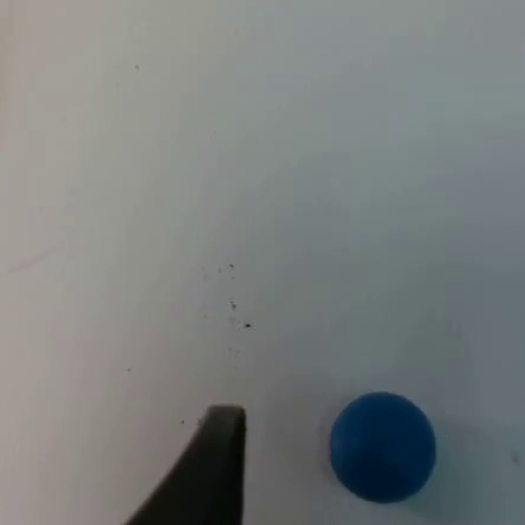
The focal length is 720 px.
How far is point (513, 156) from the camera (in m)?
0.376
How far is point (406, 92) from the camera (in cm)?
39.0
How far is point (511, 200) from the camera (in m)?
0.366
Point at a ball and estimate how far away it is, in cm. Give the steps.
Pixel: (383, 447)
Opposite edges: (383, 392), (383, 503)
Size in pixels = 503 − 392 = 111 px
Physical size ≈ 4.3 cm
Distance from the camera = focal length × physical size ÷ size in pixels = 720 × 4.3 ÷ 111 = 27.9 cm
